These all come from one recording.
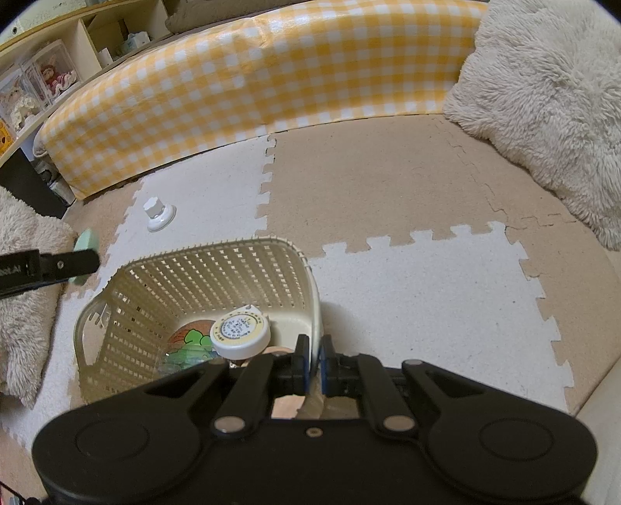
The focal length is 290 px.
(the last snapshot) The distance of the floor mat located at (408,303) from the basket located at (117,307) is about 26.0 cm.
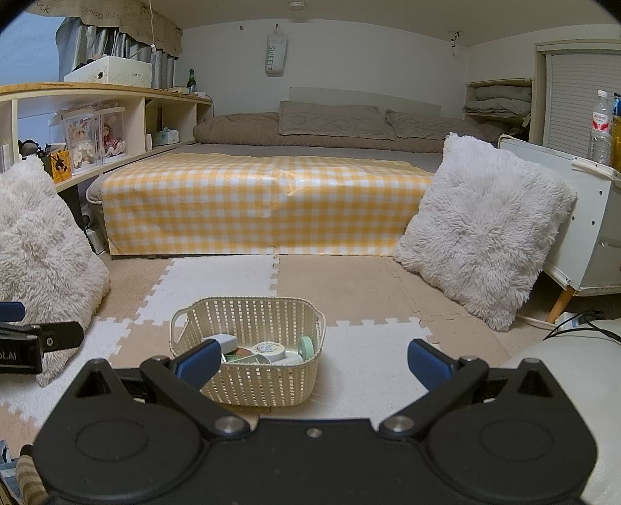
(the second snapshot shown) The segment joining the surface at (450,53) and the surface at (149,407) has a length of 256.9 cm.
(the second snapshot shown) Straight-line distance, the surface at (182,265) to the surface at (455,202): 68.8 cm.
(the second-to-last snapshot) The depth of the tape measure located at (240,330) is 23.5 cm.
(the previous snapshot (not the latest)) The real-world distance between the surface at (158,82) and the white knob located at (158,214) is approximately 22.8 cm.
